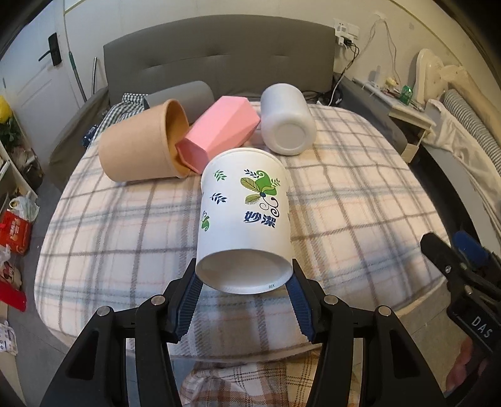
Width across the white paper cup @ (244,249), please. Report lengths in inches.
2.0 in

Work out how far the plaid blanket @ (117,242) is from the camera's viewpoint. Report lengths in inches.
6.4 in

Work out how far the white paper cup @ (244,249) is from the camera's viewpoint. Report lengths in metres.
0.085 m

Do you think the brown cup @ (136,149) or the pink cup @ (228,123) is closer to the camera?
the brown cup

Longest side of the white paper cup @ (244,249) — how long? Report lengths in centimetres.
9.3 cm

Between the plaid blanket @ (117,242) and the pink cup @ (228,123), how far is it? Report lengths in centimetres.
17.1 cm

